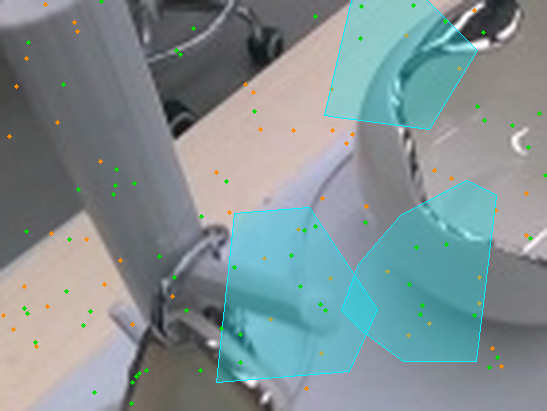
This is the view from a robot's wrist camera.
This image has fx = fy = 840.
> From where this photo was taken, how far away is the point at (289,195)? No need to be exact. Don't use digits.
forty-two centimetres
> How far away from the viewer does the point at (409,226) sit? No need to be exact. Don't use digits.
thirty centimetres
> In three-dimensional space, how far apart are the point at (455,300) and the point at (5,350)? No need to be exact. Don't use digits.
twenty-two centimetres
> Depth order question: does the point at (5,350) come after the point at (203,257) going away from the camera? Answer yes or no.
yes
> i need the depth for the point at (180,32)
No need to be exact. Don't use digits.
one hundred thirty-nine centimetres
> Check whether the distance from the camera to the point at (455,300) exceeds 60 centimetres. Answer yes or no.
no
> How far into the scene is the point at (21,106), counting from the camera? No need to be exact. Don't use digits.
one hundred thirty-nine centimetres
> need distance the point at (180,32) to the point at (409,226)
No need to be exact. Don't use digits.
one hundred fourteen centimetres
